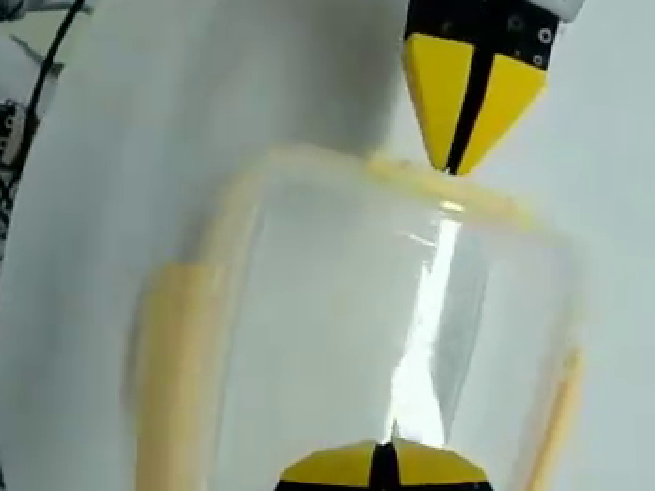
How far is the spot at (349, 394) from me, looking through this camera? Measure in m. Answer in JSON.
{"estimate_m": 0.187}
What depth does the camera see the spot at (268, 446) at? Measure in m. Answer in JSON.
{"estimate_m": 0.180}
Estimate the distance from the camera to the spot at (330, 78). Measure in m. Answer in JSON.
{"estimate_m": 0.195}
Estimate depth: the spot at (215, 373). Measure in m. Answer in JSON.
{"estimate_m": 0.180}
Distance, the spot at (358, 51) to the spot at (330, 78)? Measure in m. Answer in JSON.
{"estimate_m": 0.023}
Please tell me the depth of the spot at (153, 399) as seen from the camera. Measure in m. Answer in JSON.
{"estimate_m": 0.175}
